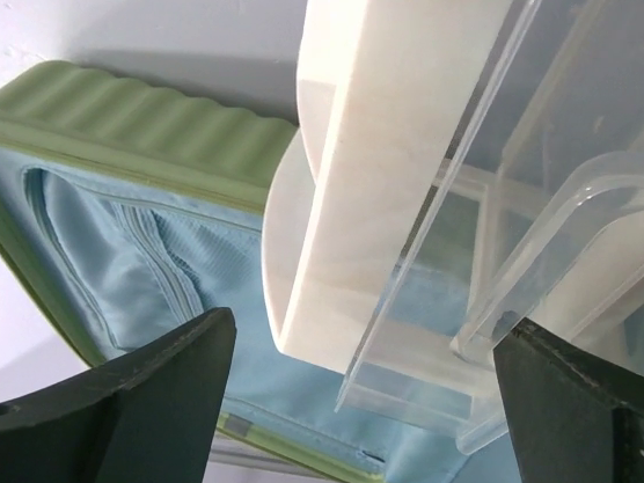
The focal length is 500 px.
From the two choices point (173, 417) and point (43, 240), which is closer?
point (173, 417)

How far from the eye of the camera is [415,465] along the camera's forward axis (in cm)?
44.0

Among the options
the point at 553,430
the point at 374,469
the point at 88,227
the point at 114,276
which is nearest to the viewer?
the point at 553,430

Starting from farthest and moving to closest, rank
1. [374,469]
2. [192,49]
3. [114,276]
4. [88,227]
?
1. [374,469]
2. [114,276]
3. [88,227]
4. [192,49]

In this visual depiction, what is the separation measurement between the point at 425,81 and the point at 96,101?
0.330 m

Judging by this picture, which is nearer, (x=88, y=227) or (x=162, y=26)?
(x=162, y=26)

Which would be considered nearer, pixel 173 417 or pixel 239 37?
pixel 173 417

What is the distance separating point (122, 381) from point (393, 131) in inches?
3.01

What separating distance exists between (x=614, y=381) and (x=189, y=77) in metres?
0.396

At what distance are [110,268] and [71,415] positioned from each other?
42.4cm

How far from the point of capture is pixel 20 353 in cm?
86.6

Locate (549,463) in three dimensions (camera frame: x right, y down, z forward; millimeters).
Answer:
(48, 46, 98)

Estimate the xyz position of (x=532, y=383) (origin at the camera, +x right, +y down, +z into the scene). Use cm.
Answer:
(4.8, 3.3, 10.9)

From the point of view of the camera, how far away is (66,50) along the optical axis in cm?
42.1

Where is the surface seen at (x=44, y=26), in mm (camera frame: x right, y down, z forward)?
(-211, -165, 409)

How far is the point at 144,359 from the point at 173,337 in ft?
0.049

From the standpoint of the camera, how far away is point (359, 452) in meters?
0.559

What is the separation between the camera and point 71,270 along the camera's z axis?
48.2 centimetres

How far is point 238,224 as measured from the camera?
333mm

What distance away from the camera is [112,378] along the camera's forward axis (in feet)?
0.306

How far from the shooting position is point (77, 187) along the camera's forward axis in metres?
0.401

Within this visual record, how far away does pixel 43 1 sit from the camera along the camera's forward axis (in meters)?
0.394

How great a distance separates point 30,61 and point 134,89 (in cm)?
11.2
